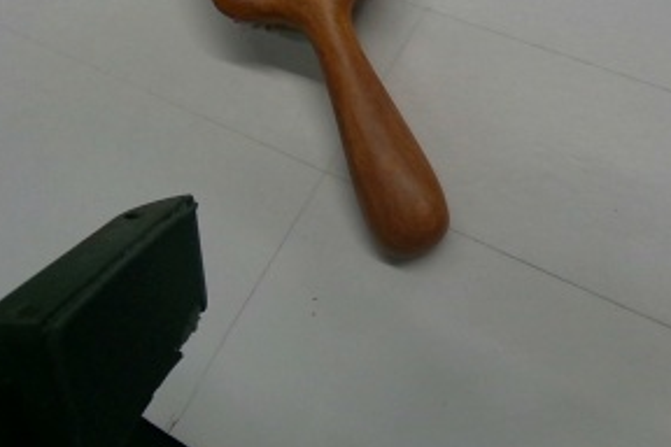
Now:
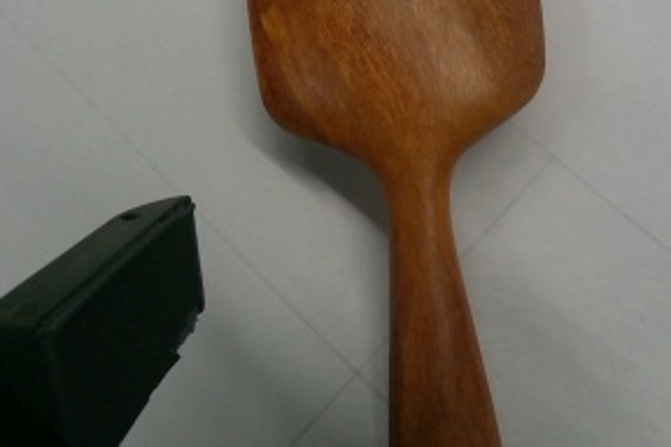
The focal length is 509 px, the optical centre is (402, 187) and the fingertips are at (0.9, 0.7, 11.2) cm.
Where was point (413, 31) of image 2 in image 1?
out of view
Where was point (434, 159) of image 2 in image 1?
out of view
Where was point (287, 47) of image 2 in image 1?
out of view
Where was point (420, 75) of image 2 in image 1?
out of view
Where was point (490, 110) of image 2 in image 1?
out of view
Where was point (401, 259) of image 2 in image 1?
[328, 66]
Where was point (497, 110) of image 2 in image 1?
out of view
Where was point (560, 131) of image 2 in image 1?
out of view
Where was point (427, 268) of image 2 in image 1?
[346, 64]
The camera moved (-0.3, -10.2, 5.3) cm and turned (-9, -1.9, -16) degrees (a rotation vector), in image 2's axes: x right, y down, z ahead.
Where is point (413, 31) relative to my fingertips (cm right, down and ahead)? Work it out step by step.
Same point in image 1: out of view, so can't triangulate
Depth ~ 13.6 cm
Right of the camera = (x - centre x) * depth / focal length = (413 - 402) * 13.6 / 509 = 0.3 cm
Down from the camera = (y - centre y) * depth / focal length = (31 - 187) * 13.6 / 509 = -4.2 cm
From the fingertips = (right, down, depth) - fingertips = (0.3, -4.2, 13.6) - (0.9, 0.7, 11.2) = (-0.6, -4.9, 2.4) cm
Between the fingers? no
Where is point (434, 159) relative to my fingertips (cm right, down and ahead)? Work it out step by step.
Same point in image 1: out of view, so can't triangulate
Depth ~ 13.5 cm
Right of the camera = (x - centre x) * depth / focal length = (434 - 402) * 13.5 / 509 = 0.8 cm
Down from the camera = (y - centre y) * depth / focal length = (159 - 187) * 13.5 / 509 = -0.7 cm
From the fingertips = (right, down, depth) - fingertips = (0.8, -0.7, 13.5) - (0.9, 0.7, 11.2) = (-0.1, -1.4, 2.3) cm
Between the fingers? no
